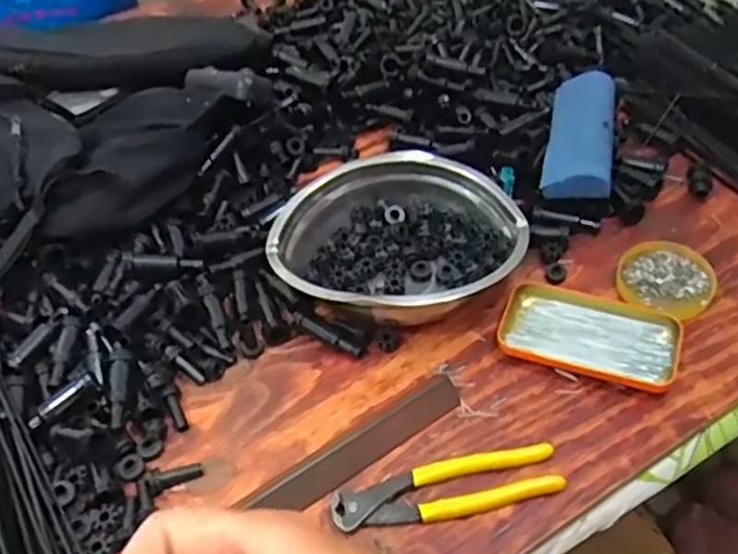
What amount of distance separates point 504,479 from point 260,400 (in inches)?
8.22

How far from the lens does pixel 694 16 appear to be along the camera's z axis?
0.869 m

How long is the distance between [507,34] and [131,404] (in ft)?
1.933

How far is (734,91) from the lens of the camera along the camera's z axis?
76.9 centimetres

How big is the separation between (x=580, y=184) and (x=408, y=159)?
0.162m

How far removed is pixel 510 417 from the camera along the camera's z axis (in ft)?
1.849

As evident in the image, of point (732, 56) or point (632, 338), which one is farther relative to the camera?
point (732, 56)

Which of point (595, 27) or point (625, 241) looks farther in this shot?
point (595, 27)

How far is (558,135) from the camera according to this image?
2.401ft

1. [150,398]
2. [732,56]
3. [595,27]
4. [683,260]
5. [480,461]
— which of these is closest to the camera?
[480,461]

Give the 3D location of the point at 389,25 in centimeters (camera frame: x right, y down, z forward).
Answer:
(2.6, -30.6, 89.7)

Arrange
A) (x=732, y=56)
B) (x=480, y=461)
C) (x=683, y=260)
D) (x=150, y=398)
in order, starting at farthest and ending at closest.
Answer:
(x=732, y=56) → (x=683, y=260) → (x=150, y=398) → (x=480, y=461)

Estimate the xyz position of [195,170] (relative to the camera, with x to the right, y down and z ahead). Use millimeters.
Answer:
(-169, -104, 732)

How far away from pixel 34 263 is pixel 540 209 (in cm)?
47.3

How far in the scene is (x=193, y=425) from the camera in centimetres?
59.1

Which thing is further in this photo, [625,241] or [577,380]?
[625,241]

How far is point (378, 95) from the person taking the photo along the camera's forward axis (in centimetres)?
82.6

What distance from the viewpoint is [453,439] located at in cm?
55.7

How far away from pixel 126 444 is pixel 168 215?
0.238 metres

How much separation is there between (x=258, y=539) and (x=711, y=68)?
752 millimetres

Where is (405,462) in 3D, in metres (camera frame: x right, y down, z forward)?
(0.028, 0.142, 0.545)

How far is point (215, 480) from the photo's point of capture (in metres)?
0.551

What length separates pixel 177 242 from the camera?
0.687 meters
